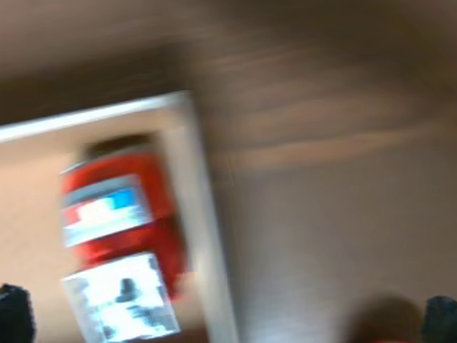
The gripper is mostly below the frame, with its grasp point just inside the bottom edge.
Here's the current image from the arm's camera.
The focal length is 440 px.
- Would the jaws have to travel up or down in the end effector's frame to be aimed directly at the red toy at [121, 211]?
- down
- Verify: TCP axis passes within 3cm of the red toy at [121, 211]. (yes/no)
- no
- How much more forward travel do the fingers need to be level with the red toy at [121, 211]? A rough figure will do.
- 5in
